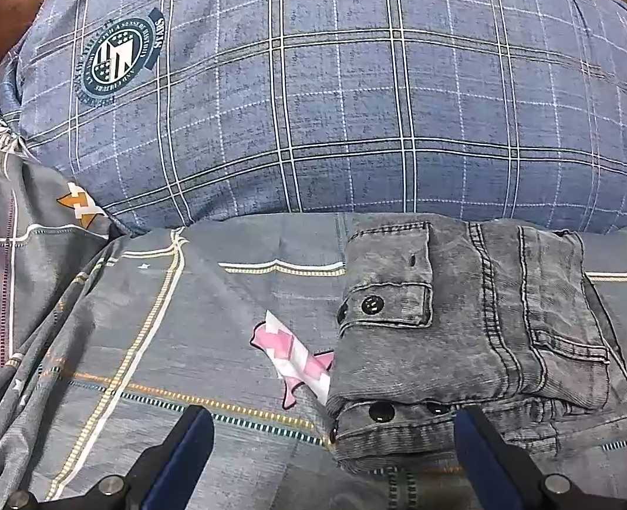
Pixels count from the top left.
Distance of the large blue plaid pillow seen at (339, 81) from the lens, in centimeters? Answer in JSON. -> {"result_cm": 42.4}
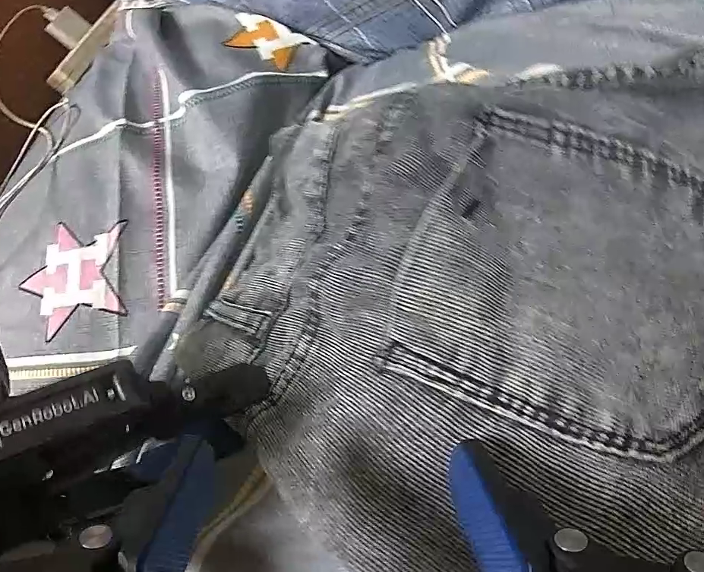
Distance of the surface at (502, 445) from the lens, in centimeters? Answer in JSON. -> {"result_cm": 12.8}
